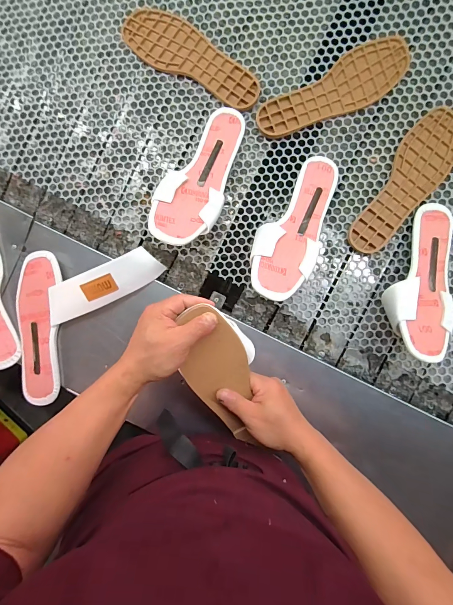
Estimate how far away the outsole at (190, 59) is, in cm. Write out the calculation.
Edge pixels: (124, 21), (259, 91)
Real size: about 25.5 cm
Size in the image = sqrt((259 - 124)^2 + (91 - 21)^2) = 152 px
Focal length: about 310 px
Depth = focal length * real size / size in the image = 310 * 25.5 / 152 = 52.0 cm
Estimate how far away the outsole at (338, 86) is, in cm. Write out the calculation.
Edge pixels: (262, 134), (407, 45)
Real size: about 27.6 cm
Size in the image = sqrt((407 - 262)^2 + (134 - 45)^2) = 170 px
Depth = focal length * real size / size in the image = 310 * 27.6 / 170 = 50.3 cm
